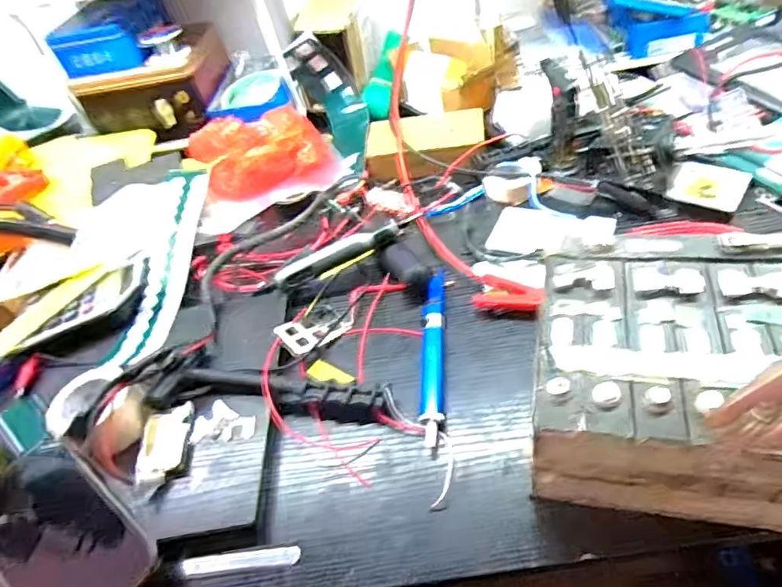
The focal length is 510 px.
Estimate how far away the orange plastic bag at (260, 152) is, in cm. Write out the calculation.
Endpoints: (209, 190), (330, 145)
Actual size ≈ 16.3 cm
Apparent size = sqrt((330 - 209)^2 + (190 - 145)^2) = 129 px
Distance from the camera = focal length * actual size / apparent size = 510 * 16.3 / 129 = 64.4 cm
